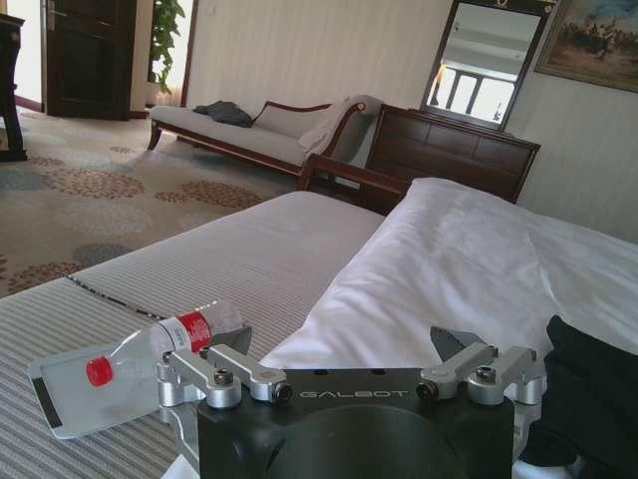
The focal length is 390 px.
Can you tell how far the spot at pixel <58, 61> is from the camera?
3.547 metres.
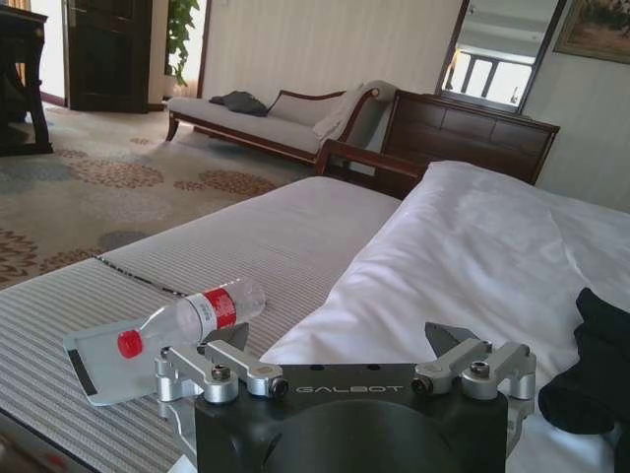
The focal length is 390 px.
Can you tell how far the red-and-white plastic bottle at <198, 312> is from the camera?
0.520 metres.
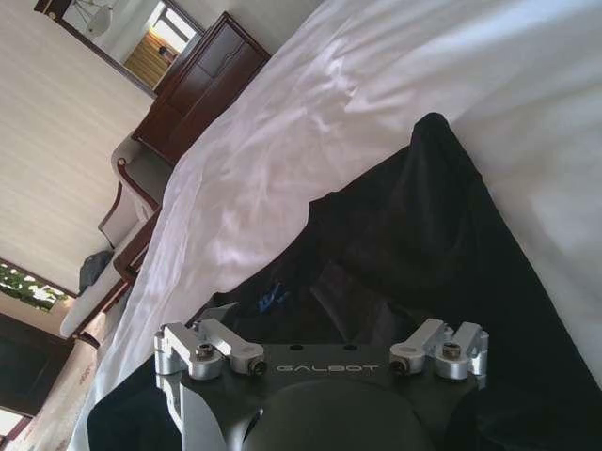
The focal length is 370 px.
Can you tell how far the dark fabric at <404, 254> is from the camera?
0.274 metres.
